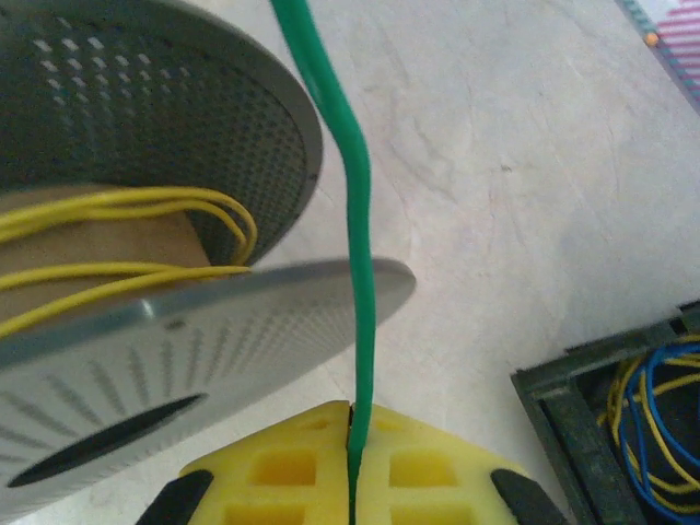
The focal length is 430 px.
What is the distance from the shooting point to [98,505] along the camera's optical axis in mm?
205

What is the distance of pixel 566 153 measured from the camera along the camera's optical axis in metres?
0.318

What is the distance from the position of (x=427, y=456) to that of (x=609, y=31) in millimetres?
441

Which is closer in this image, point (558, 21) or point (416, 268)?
point (416, 268)

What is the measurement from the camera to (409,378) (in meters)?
0.245

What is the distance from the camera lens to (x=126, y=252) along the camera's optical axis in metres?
0.108

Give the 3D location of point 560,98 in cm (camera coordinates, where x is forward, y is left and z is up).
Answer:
(33.7, -17.1, 13.1)

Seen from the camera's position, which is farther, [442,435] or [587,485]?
[587,485]

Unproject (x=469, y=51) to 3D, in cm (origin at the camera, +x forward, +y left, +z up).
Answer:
(34.3, -10.0, 17.1)

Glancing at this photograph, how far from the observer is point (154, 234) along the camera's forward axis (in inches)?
4.61

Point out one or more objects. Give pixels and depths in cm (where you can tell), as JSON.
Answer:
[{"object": "dark bin", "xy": [548, 405], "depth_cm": 21.4}, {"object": "green cable", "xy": [359, 219]}]

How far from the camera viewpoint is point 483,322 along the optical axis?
26.3cm

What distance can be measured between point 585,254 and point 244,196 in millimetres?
242

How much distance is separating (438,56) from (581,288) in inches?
8.09

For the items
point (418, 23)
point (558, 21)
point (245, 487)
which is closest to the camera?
point (245, 487)

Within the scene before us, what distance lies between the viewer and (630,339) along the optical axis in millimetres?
191

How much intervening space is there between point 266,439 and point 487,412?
202 mm

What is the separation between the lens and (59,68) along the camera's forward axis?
0.298 feet
